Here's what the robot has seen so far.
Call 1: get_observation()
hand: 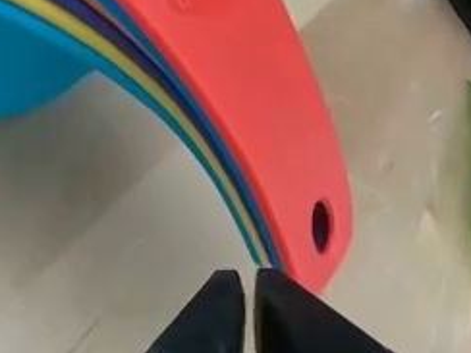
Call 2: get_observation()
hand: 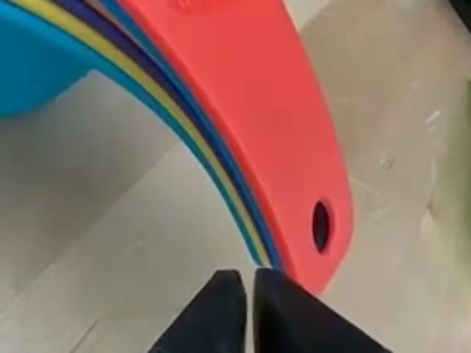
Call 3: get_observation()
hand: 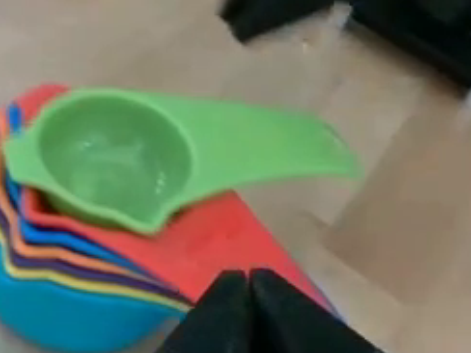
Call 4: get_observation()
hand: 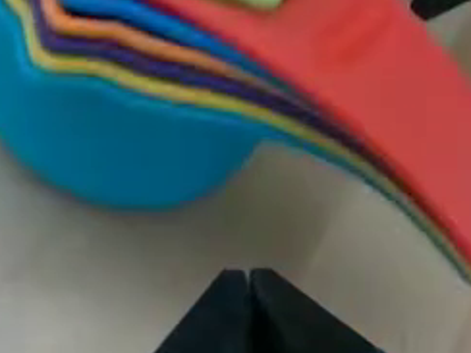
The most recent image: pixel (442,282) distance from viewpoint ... 19cm.
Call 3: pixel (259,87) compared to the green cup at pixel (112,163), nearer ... The green cup at pixel (112,163).
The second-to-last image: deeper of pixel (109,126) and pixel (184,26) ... Pixel (184,26).
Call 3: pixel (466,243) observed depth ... 33cm.
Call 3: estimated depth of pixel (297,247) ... 29cm.
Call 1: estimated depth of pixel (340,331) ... 8cm.
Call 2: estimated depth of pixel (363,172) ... 25cm.
